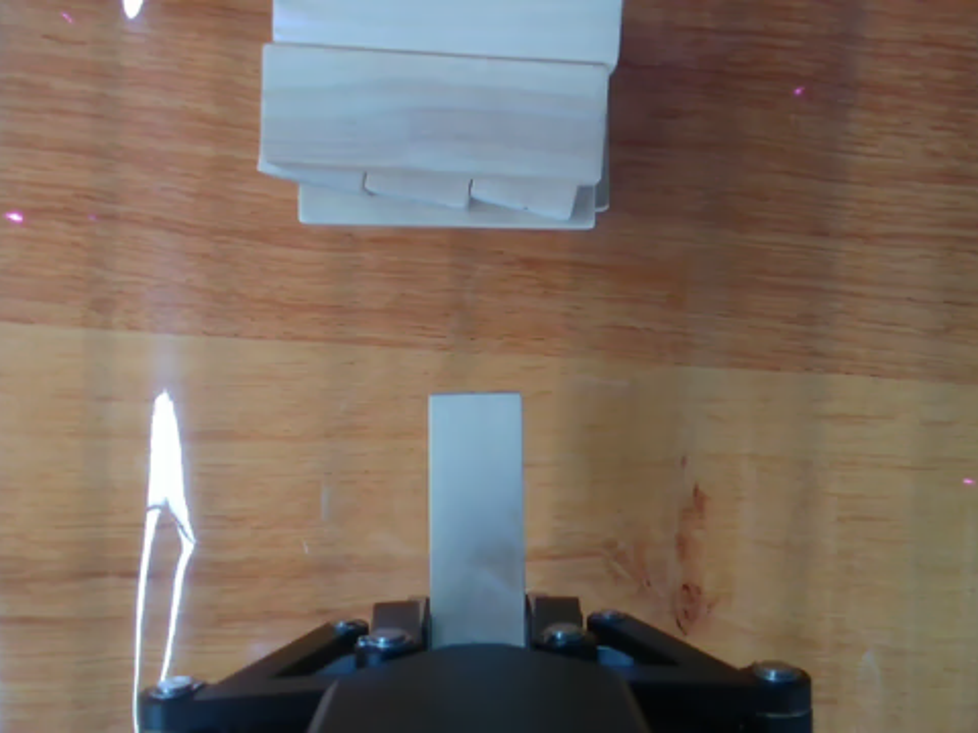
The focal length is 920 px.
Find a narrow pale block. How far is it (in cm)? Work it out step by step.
Position in the image: (371, 110)
Edges: (264, 103), (604, 125)
Size in pixels = √((604 − 264)² + (125 − 103)²) = 341 px
Physical size ≈ 7.5 cm
Depth = focal length × physical size ÷ size in pixels = 920 × 7.5 ÷ 341 = 20.2 cm
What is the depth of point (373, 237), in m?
0.303
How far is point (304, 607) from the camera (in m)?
0.314
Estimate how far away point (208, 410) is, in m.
0.308
